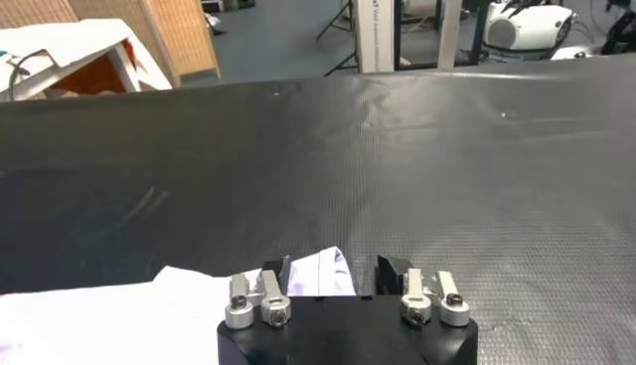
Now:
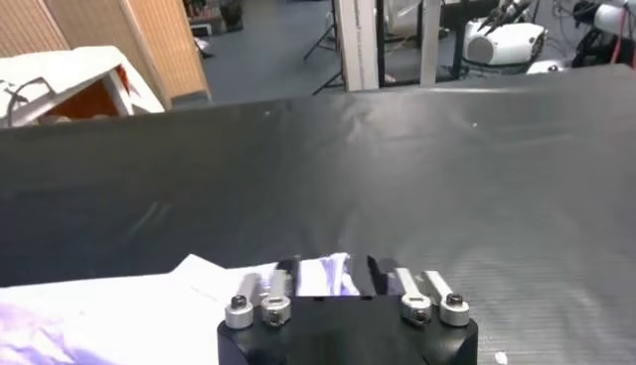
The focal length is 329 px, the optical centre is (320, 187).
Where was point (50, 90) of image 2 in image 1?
[53, 64]
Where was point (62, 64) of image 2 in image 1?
[66, 37]
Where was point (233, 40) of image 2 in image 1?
[244, 17]
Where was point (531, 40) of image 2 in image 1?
[557, 23]
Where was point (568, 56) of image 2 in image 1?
[597, 42]
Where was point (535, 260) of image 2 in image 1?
[569, 272]
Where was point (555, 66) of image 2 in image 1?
[582, 53]
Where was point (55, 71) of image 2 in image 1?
[59, 44]
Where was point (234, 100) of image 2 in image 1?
[244, 80]
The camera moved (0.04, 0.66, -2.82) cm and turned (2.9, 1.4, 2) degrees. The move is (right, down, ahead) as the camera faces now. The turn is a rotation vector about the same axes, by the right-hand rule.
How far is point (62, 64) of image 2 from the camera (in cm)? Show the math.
Match in image 1: (66, 37)
Lens distortion: small
With the camera's turn undone = (66, 37) rotated by (-2.9, -1.4, -2) degrees = (54, 63)
Shift in x = 54 - 62 = -8 px, too small to triangulate
Depth by eye ≈ 92.5 cm
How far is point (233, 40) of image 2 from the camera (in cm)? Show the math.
Match in image 1: (244, 17)
Lens distortion: small
With the camera's turn undone = (244, 17) rotated by (-2.9, -1.4, -2) degrees = (232, 39)
Shift in x = 232 - 233 = -1 px, too small to triangulate
Depth by eye ≈ 407.6 cm
